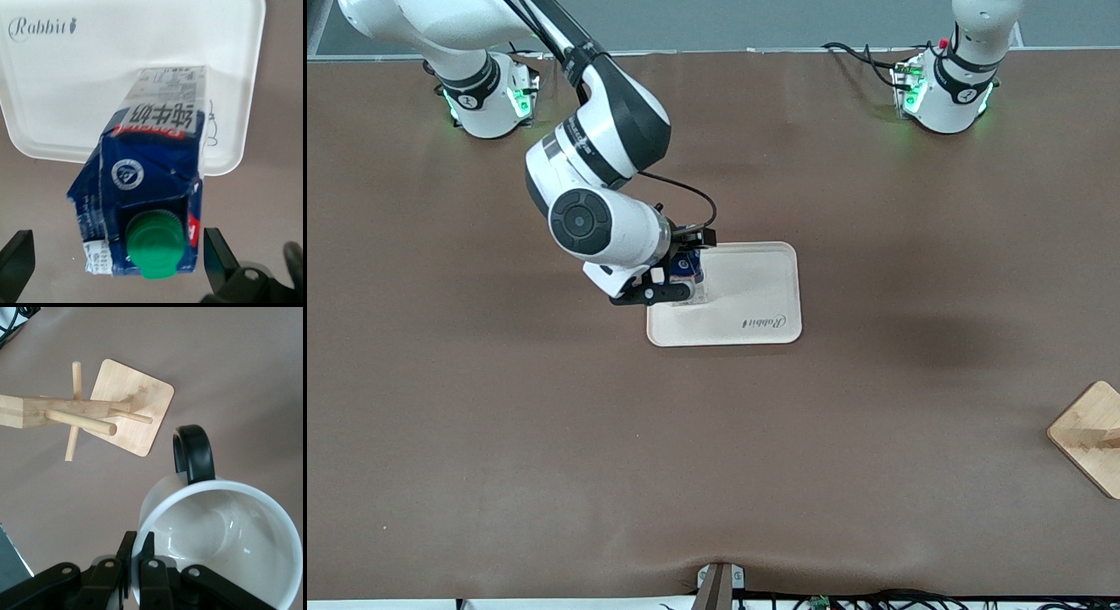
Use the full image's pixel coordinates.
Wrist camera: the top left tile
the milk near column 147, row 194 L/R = right
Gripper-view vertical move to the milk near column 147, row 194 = up
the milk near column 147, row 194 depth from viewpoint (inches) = 6
